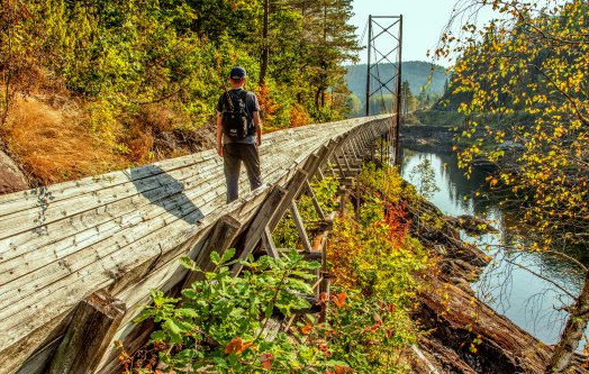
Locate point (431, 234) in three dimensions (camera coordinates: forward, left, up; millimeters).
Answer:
(19558, -6932, -2392)

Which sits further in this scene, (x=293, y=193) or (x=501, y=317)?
(x=501, y=317)

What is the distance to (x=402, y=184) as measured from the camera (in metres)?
25.6

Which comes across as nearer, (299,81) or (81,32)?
(81,32)

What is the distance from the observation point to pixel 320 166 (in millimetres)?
6544

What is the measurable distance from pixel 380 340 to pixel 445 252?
14388 millimetres

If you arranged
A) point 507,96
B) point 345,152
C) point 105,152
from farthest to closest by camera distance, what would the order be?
point 345,152, point 105,152, point 507,96

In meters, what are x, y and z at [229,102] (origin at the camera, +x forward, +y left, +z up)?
(4.17, 0.70, 0.92)

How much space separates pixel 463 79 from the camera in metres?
4.62

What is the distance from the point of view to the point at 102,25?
7973mm

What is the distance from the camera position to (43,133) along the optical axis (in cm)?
504

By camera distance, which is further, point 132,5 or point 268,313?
point 132,5

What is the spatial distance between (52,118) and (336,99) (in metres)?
35.6

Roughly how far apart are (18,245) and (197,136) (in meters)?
7.37

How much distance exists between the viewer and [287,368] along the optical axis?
1.69 metres

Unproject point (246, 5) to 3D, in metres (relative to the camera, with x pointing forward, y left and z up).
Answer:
(18.14, 2.27, 8.64)

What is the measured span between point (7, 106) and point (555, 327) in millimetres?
17212

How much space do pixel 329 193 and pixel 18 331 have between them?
5935 millimetres

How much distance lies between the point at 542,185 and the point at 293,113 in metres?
18.6

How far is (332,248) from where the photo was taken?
644 cm

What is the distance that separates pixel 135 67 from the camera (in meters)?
7.82

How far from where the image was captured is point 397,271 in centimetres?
572

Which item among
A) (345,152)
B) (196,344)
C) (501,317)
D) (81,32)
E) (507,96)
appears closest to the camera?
(196,344)
